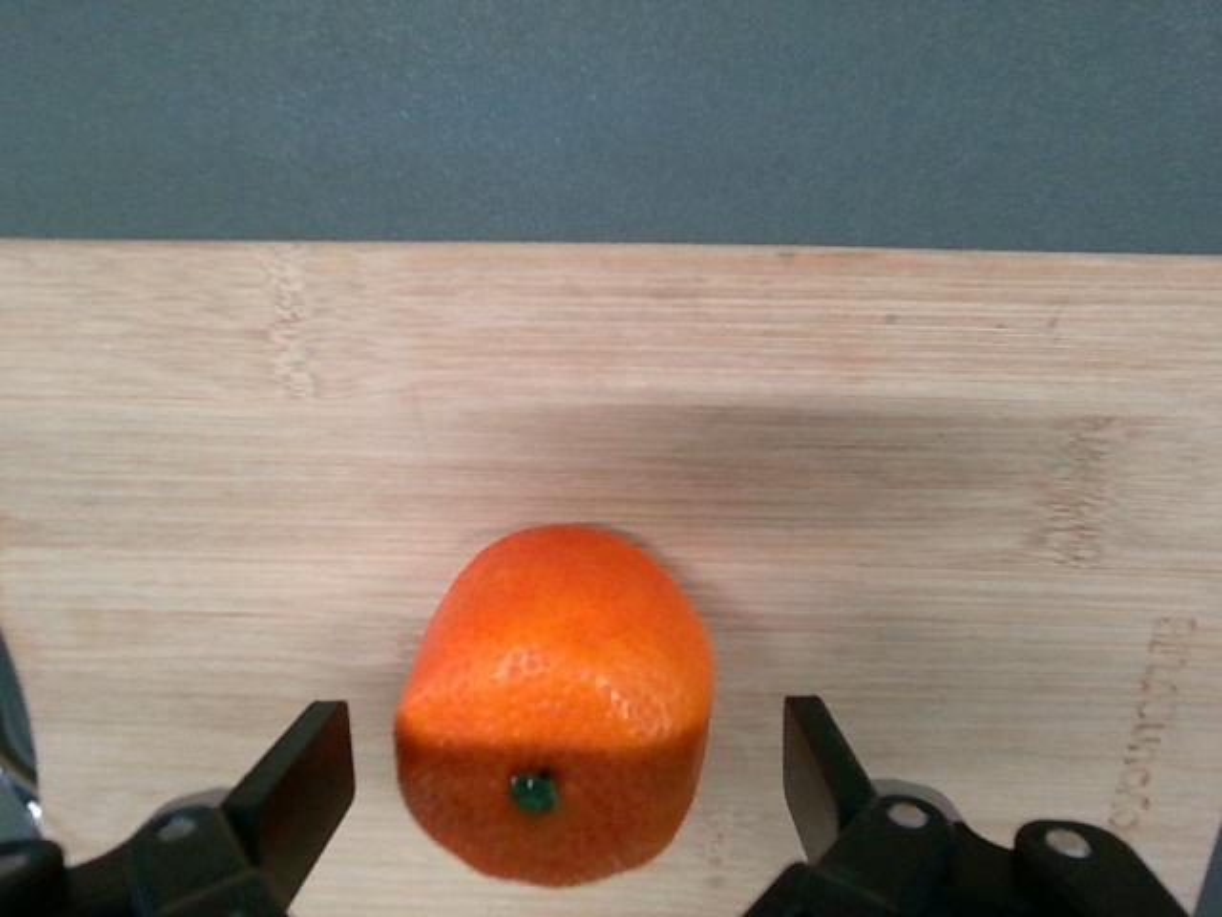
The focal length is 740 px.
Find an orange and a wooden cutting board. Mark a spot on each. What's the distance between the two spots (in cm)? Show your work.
Orange: at (558, 698), depth ~ 13.2 cm
Wooden cutting board: at (923, 476), depth ~ 17.2 cm
Gap across the image ~ 9.1 cm
Depth gap = 17.2 - 13.2 = 4.0 cm
Distance = sqrt(gap across the image**2 + depth gap**2) = sqrt(9.1**2 + 4.0**2) = 9.9 cm
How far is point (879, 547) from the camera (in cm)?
17.7
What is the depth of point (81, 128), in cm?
16.8
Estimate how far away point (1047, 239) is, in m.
0.168
